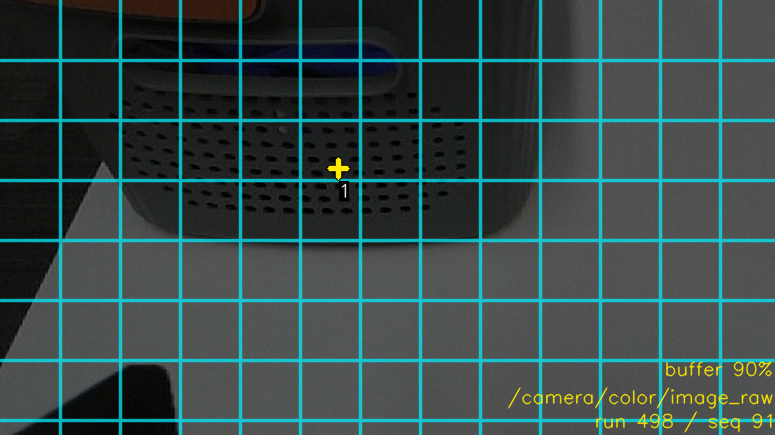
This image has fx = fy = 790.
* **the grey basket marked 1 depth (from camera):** 39.6 cm
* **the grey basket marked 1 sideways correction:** 7.3 cm left
